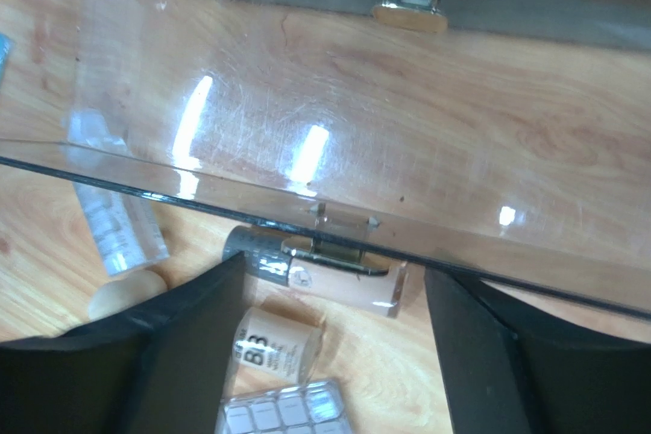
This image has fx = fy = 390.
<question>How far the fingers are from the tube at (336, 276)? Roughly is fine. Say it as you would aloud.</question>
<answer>nine centimetres</answer>
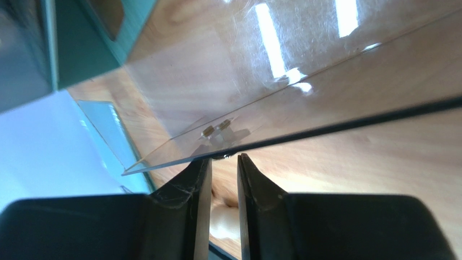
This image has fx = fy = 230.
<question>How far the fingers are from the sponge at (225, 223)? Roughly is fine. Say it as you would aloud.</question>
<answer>fourteen centimetres</answer>
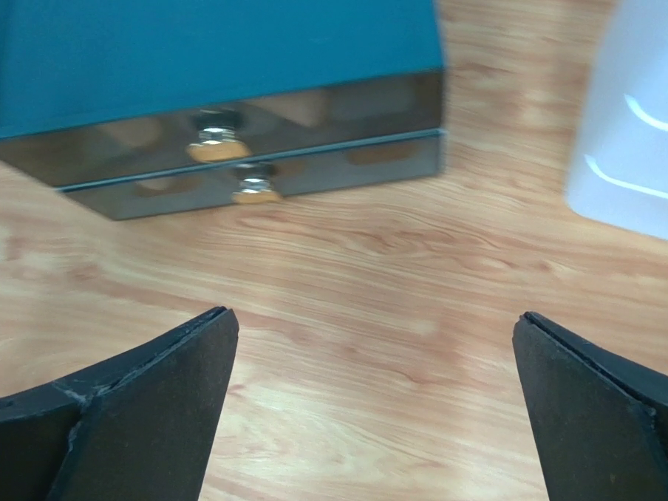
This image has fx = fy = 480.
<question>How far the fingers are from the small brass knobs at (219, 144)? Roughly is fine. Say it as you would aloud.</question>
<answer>twenty-four centimetres</answer>
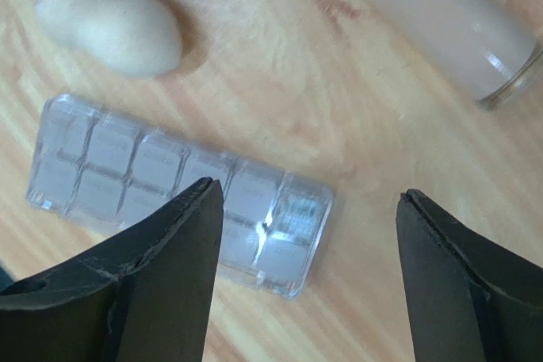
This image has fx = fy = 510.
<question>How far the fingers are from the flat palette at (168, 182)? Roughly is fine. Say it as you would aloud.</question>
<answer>nine centimetres</answer>
